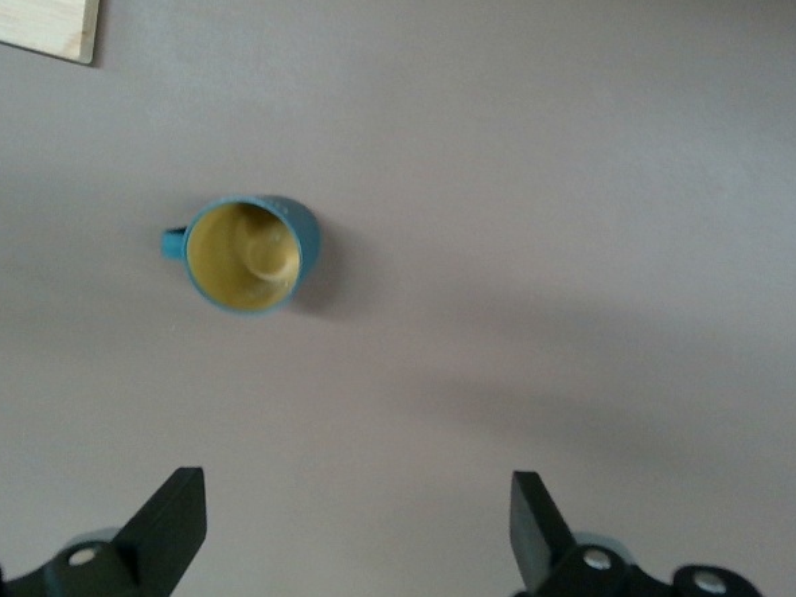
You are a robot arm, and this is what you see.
1. teleop check: sideways distance from claw to the cup? Reply in plain English.
Compared with the fingertips, the cup sits off to the side by 11.5 cm to the left.
2. What is the projected distance from the fingertips to the cup along the approach direction? Reply in plain English.
Depth-wise, along the approach, the cup lies in front of the fingers by 29.7 cm.
3. From the wrist camera's point of view, how high or low is the cup relative to the gripper's aim? Reply in plain English.
In the end effector frame, the vertical misalignment between the approach axis and the cup is 6.3 cm up.
